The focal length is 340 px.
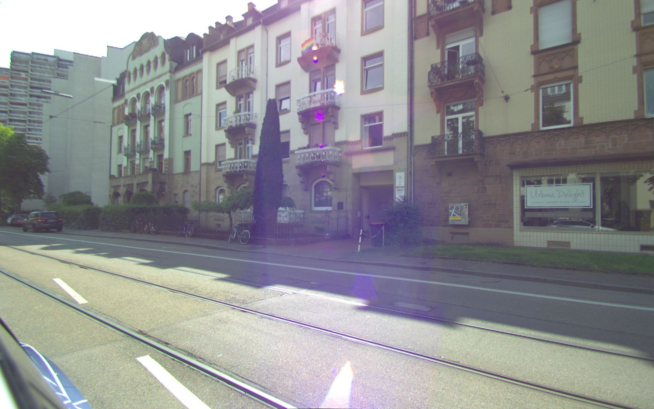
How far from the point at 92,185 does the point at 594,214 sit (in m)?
54.0

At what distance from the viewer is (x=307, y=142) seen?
22705 mm

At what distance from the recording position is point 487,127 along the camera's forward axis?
53.2 feet

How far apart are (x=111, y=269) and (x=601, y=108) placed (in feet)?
60.2

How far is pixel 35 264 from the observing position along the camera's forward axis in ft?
32.7

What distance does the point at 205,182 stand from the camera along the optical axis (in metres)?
29.8

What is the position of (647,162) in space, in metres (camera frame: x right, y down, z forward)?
(12.25, -1.49, 12.79)

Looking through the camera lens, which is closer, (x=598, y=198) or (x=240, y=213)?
(x=598, y=198)

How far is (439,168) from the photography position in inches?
685

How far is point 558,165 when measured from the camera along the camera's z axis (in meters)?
14.4

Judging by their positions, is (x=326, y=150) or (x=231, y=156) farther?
(x=231, y=156)

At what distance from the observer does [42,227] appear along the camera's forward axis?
27528 mm

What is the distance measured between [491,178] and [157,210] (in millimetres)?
23930

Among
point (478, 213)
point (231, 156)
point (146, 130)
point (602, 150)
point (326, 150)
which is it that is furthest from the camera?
point (146, 130)

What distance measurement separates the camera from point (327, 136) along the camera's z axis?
21828mm

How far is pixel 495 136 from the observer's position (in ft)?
52.2

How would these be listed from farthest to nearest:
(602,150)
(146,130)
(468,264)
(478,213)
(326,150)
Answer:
(146,130) → (326,150) → (478,213) → (602,150) → (468,264)

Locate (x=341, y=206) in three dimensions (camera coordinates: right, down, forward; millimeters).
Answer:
(1223, 199, 20779)

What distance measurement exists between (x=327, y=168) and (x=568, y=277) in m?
13.7

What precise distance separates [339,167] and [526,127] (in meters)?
9.95

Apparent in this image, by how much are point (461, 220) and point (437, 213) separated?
133cm

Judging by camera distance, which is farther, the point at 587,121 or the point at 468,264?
the point at 587,121

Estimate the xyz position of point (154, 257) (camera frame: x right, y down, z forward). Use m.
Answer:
(-6.01, 1.90, 12.19)
